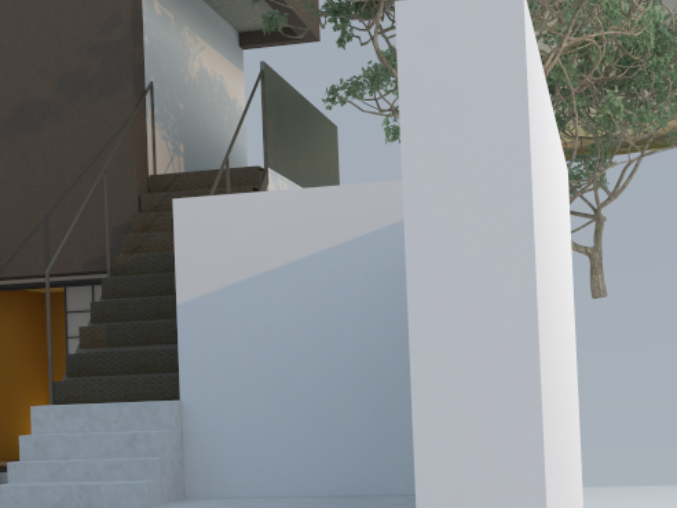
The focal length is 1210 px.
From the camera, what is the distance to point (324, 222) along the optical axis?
29.2ft

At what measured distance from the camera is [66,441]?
28.8 ft

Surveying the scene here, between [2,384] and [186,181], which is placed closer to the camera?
[186,181]

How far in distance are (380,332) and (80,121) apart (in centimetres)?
449

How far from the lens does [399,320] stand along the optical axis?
870 centimetres

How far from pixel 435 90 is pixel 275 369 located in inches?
178

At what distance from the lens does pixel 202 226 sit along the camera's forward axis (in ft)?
29.8

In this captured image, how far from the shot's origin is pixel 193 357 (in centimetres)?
901

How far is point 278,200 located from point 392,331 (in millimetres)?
1288

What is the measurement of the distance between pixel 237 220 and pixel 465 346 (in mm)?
4689

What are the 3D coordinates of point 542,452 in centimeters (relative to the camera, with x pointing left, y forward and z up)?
(-75, 444, -73)

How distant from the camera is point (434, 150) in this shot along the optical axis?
4.65m

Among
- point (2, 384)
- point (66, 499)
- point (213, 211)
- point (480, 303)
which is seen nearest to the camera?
point (480, 303)

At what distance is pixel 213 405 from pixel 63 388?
1315 millimetres

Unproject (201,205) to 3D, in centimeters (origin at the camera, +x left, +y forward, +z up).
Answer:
(102, 912, 36)

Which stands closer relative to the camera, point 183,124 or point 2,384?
point 183,124

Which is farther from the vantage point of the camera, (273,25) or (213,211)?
(273,25)

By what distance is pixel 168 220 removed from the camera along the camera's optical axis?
1119 cm

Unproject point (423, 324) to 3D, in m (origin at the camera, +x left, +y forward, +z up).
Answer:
(-0.32, 4.59, -0.27)

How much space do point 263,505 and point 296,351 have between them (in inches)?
49.3

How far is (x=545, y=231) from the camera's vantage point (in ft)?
17.5

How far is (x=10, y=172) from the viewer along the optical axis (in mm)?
11858

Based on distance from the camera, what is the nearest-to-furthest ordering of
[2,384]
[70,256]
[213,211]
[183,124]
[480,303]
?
[480,303]
[213,211]
[70,256]
[183,124]
[2,384]
